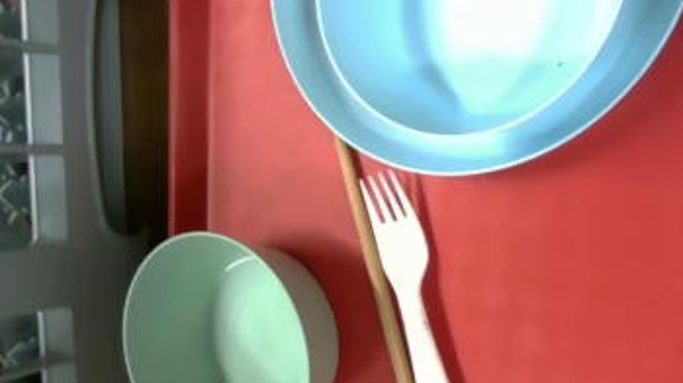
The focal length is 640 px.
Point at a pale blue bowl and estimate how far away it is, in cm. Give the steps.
Pixel: (451, 96)
Endpoints: (278, 33), (668, 33)
Apparent size = 668 - 278 = 390 px
Physical size ≈ 17.1 cm
Distance = focal length · physical size / apparent size = 640 · 17.1 / 390 = 28.1 cm
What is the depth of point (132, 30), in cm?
37.1
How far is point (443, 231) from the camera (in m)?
0.296
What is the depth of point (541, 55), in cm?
26.1
